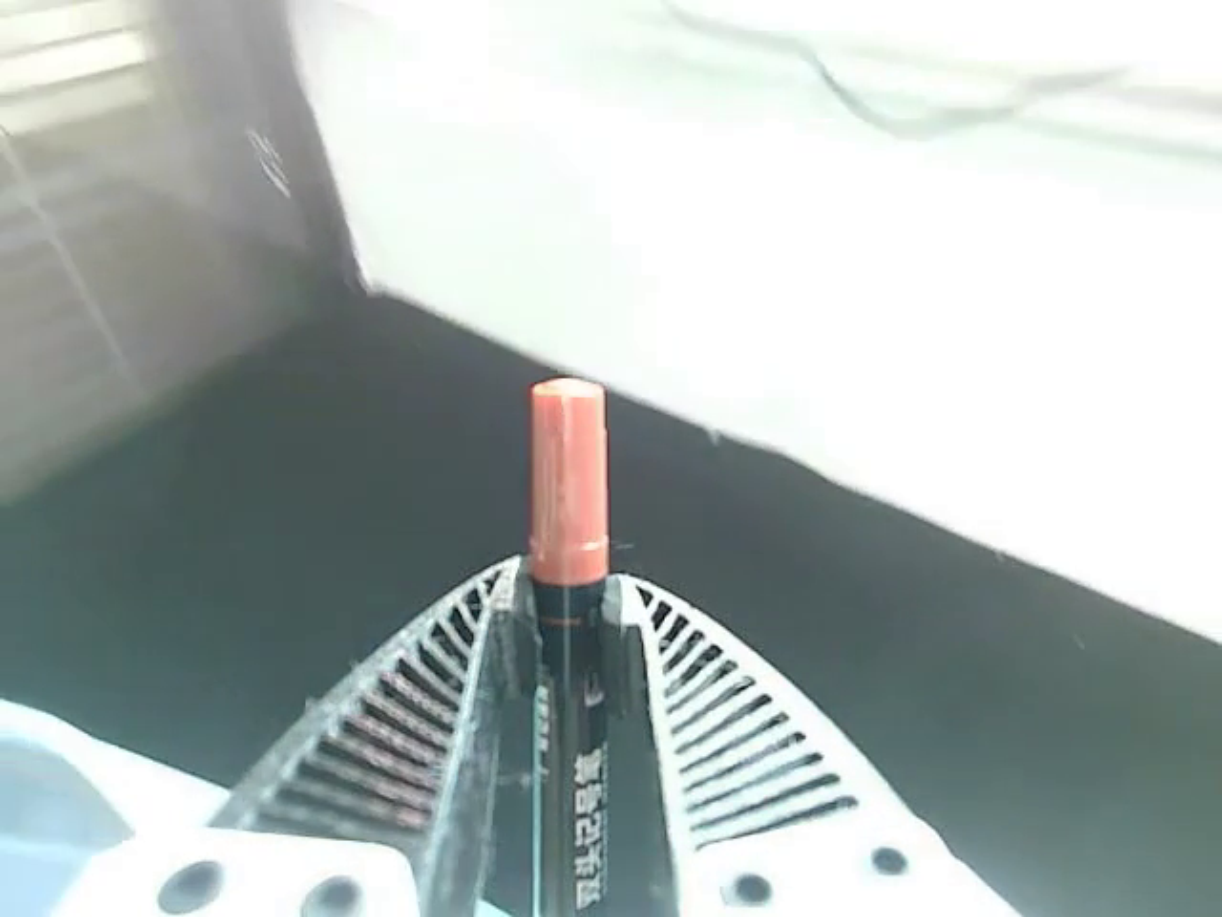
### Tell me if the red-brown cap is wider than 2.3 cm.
no

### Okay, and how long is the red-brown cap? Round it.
3 cm

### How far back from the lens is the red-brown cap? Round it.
13 cm

